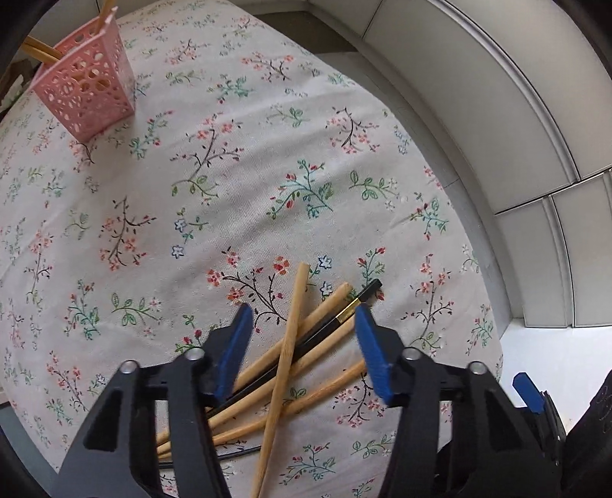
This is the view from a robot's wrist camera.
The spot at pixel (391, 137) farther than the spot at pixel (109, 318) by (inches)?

roughly 2.7 in

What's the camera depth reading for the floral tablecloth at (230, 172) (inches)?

roughly 6.2 in

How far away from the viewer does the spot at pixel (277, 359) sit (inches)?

roughly 5.5 in

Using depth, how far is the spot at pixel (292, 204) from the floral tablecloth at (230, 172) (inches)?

roughly 2.0 in

